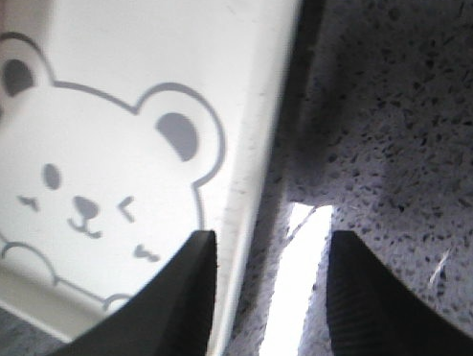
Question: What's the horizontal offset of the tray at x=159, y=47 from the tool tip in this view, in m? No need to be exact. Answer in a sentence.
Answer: The side offset from the fingertips to the tray at x=159, y=47 works out to 0.04 metres to the left.

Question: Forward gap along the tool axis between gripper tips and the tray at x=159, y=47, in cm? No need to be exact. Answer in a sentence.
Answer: Along where the gripper points, the separation between its tips and the tray at x=159, y=47 is 5 centimetres.

